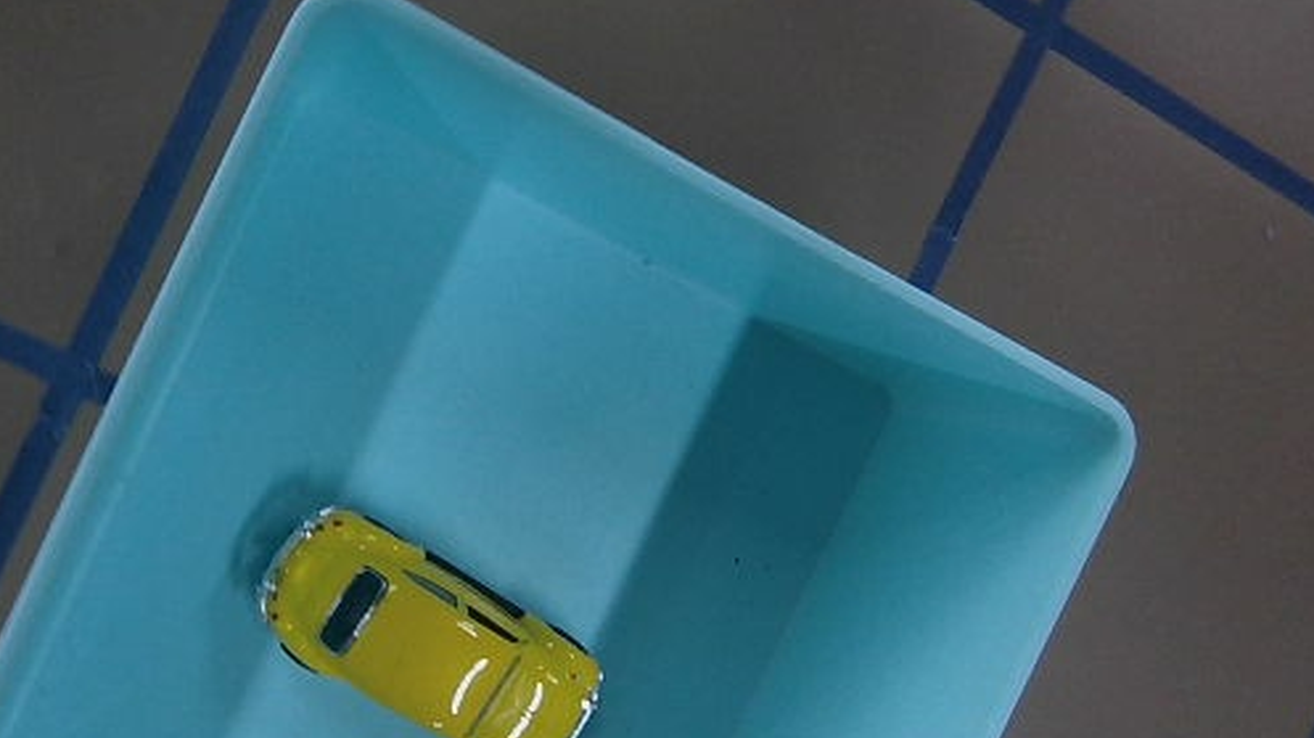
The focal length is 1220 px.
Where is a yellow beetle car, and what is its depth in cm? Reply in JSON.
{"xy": [363, 607], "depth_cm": 35.4}
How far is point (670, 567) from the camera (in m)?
0.399
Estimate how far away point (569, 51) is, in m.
0.384
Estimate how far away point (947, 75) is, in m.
0.409
